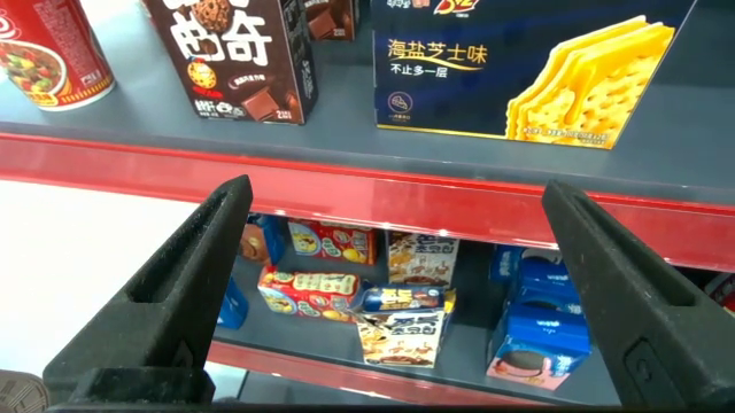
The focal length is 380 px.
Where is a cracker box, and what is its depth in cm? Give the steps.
Pixel: (526, 70)
Edges: (374, 74), (654, 74)
Size in pixels = 654 − 374 = 280 px
Physical size ≈ 15.7 cm
Distance = focal length × physical size / size in pixels = 380 × 15.7 / 280 = 21.3 cm
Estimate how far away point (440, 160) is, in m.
0.241
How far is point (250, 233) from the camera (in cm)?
60.7
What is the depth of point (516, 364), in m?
0.474
